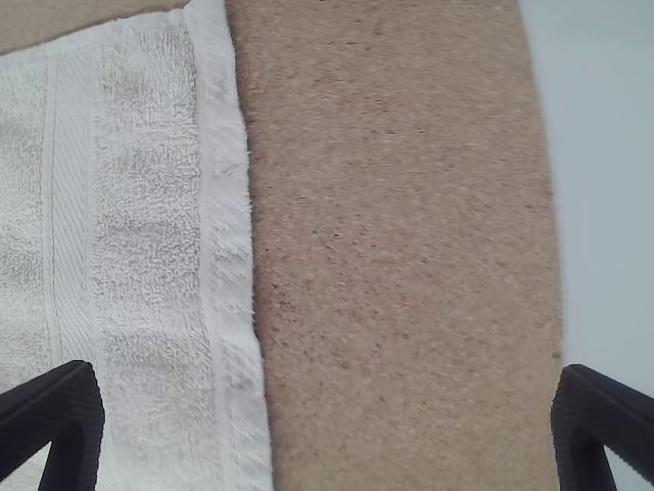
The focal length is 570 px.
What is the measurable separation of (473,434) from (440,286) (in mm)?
56

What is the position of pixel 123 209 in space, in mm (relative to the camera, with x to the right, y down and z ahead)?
(-80, -19, 200)

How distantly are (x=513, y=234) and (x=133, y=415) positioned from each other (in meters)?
0.16

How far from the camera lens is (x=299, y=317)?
194mm

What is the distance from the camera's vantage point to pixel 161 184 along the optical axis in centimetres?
19.9

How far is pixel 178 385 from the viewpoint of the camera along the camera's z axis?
0.640 ft

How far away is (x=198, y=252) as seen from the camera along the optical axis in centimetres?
19.7

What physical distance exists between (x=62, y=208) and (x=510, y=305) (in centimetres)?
17.5

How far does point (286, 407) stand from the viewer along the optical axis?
19.4 cm

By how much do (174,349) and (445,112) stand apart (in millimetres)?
129

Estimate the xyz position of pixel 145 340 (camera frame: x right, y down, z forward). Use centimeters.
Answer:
(-6.9, 3.0, 19.6)

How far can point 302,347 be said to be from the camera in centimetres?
19.4

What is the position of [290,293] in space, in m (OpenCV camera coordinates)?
(-0.015, 0.012, 0.195)

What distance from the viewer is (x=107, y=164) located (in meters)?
0.20

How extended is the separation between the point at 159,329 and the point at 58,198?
70 mm

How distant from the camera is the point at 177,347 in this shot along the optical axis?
19.5cm

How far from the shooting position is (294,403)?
19.4 cm

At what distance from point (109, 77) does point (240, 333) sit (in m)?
0.12
